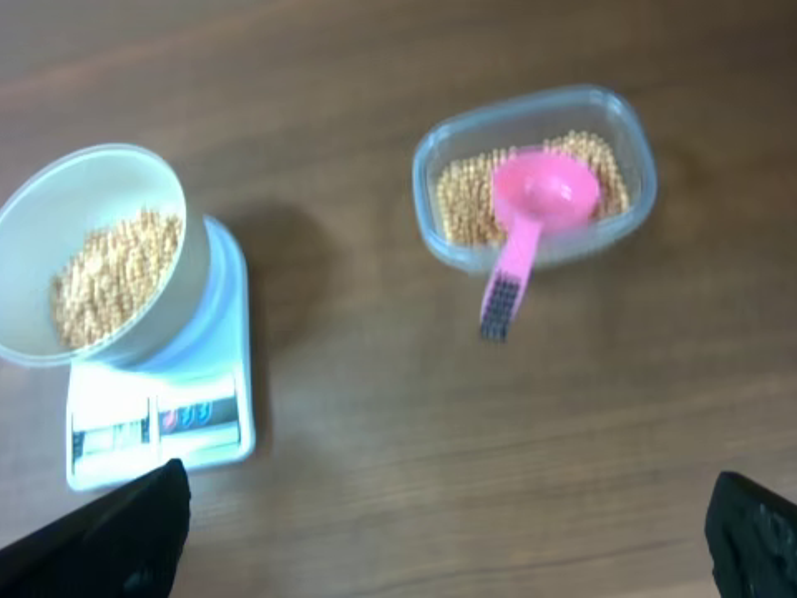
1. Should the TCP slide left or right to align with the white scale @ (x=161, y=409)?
left
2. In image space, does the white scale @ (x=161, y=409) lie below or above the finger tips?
above
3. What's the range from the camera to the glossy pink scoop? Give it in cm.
approximately 40.2 cm
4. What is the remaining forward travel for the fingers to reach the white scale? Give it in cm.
approximately 26.5 cm
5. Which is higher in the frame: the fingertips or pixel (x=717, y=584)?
the fingertips
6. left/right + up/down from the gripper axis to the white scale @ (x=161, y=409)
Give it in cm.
22.3 cm left, then 17.7 cm down
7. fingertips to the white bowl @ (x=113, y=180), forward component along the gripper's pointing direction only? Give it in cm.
approximately 35.2 cm
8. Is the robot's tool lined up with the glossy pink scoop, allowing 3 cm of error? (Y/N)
N
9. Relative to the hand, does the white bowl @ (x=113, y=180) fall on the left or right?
left
